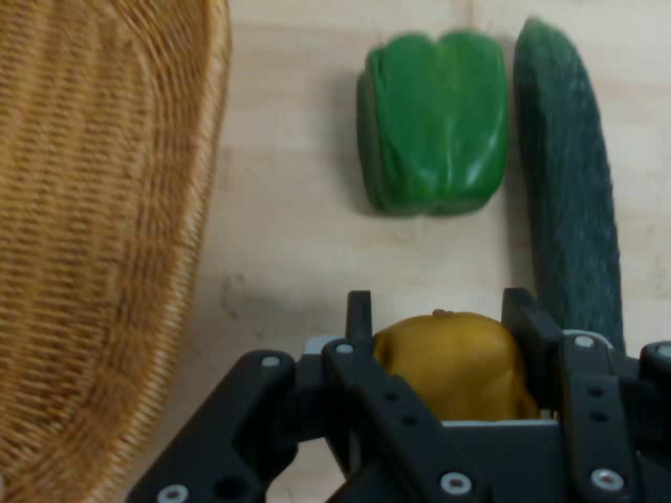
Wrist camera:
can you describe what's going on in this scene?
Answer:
a black gripper is at the bottom with a rounded vegetable between its fingers, over a pale wooden surface. a bell pepper and a long cucumber lie further up, and a woven basket fills the left side.
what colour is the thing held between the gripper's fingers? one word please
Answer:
yellow
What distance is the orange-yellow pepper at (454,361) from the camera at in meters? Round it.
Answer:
0.16 meters
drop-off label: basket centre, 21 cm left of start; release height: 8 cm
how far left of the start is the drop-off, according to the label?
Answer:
21 cm
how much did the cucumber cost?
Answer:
i can't tell its price from a photo.
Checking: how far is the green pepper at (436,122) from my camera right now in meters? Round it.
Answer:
0.28 meters
